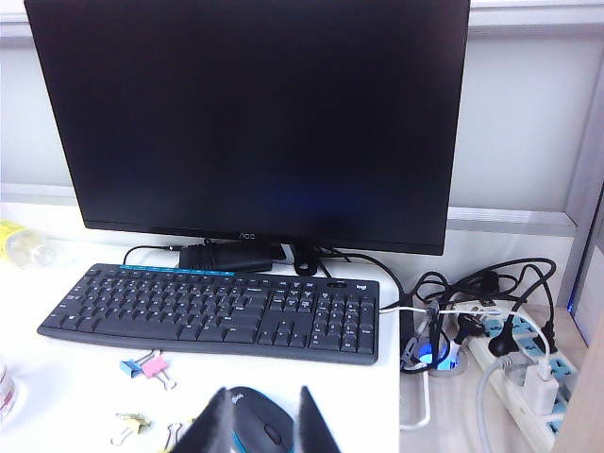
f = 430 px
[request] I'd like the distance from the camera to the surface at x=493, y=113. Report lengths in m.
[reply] 0.604 m.
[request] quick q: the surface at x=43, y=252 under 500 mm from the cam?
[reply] No.
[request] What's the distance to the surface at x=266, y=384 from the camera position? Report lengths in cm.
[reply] 48.9 cm.
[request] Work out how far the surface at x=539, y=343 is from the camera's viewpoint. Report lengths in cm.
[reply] 56.4 cm.
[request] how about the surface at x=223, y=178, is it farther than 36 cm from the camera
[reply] Yes.
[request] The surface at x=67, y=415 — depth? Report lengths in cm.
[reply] 45.8 cm.
